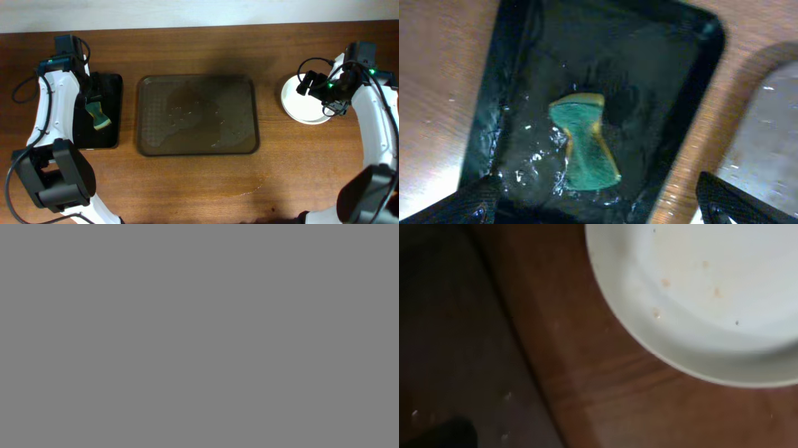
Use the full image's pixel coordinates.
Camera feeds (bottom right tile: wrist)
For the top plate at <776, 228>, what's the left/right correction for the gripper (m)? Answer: About 0.075 metres right, I think.
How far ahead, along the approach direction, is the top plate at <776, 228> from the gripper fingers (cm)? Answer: Roughly 14.5 centimetres ahead of the tips.
